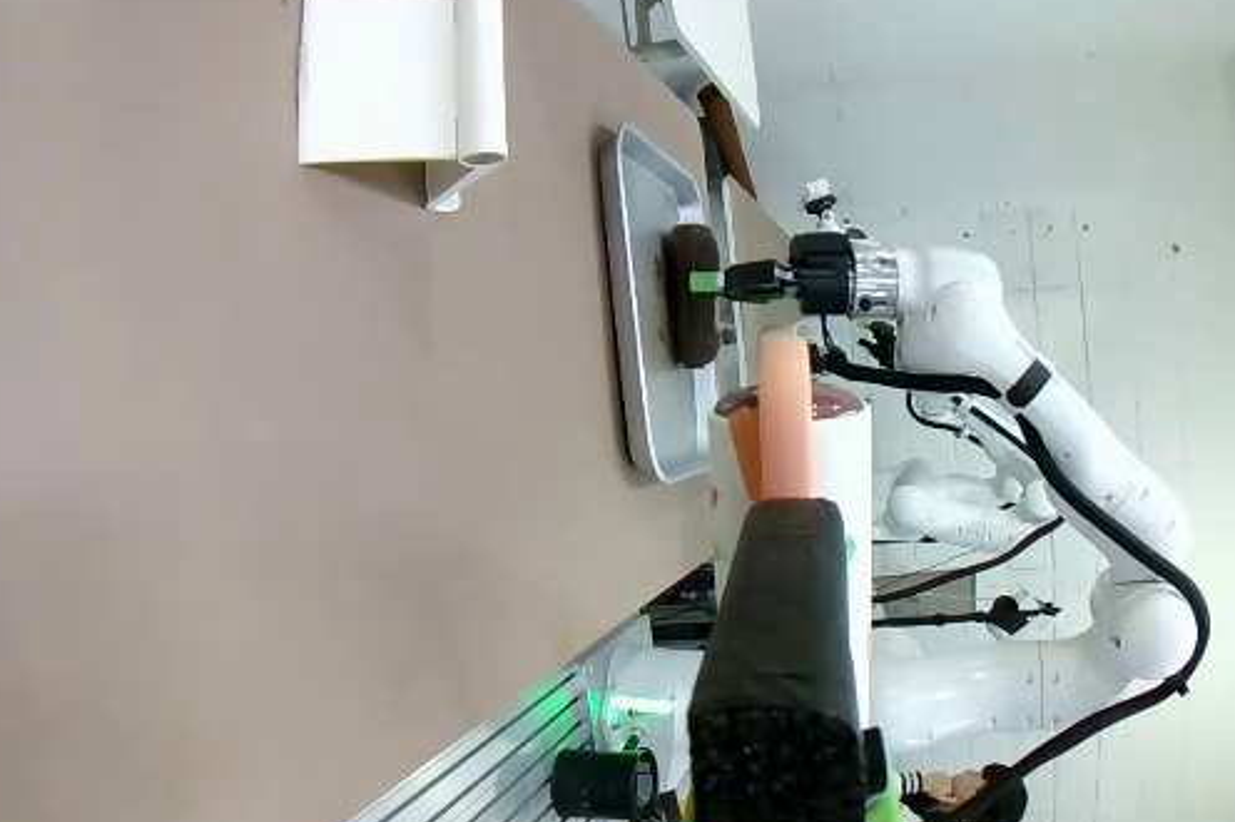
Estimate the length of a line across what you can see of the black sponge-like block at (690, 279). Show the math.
True size ≈ 16.3 cm
Endpoints: (690, 225), (690, 367)
Size in pixels = 367 - 225 = 142 px
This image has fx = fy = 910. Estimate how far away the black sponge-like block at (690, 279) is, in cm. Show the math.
Distance = focal length × true size / size in pixels = 910 × 16.3 / 142 = 104.5 cm
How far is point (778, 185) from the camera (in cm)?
379.1
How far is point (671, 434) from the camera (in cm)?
99.5
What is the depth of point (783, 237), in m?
2.802
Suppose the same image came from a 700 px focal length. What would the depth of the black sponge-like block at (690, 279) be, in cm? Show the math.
Distance = focal length × true size / size in pixels = 700 × 16.3 / 142 = 80.4 cm
